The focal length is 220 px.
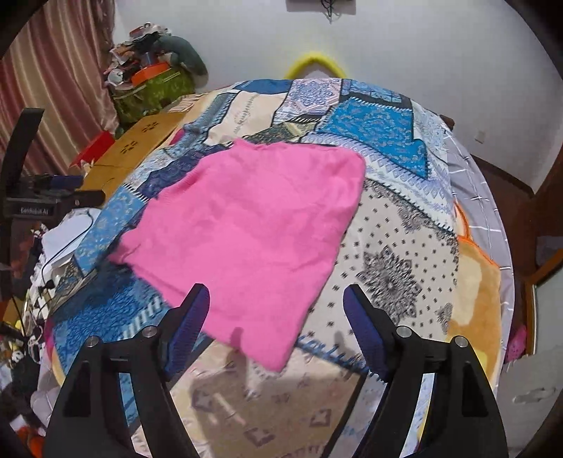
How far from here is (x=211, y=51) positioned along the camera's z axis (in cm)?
113.5

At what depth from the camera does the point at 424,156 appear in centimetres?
36.2

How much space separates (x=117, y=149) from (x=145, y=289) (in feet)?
2.59

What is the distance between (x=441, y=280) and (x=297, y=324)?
0.23 meters

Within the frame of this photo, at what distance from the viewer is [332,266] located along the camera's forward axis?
23.0 cm

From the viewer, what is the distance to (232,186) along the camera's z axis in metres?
0.30

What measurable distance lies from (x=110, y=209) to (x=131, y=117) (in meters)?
1.50

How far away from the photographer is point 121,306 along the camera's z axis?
0.18 meters

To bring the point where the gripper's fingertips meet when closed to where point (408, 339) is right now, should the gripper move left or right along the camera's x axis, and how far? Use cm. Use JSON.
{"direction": "right", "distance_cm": 4.9}

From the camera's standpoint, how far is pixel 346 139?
14.72 inches

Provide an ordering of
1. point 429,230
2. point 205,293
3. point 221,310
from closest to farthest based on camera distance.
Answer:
point 205,293 → point 221,310 → point 429,230

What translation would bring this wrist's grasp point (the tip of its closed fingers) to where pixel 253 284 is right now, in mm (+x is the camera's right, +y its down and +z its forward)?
(-22, 13, 79)

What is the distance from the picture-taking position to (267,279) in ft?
0.70

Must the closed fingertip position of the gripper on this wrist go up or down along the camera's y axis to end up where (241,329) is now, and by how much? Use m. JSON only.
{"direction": "down", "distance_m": 0.046}

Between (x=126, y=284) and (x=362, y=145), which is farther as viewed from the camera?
(x=362, y=145)

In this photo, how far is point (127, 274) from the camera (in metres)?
0.22

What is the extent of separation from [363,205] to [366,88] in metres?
0.49

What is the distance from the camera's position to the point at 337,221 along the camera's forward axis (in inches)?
9.86

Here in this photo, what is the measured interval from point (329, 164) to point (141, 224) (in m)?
0.29

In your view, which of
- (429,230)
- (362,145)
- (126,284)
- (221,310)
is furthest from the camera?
(362,145)

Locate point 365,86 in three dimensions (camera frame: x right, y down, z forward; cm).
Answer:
(27.8, -45.3, 51.8)

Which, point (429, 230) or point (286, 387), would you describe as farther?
point (429, 230)

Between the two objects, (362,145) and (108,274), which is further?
(362,145)

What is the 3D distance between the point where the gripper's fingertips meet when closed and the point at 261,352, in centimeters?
6.9

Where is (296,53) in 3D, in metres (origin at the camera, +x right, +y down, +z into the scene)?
(0.141, -1.163, 1.039)

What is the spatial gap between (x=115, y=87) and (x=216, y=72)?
84.7 centimetres

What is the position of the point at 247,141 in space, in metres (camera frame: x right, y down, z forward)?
(-0.060, -0.204, 0.452)
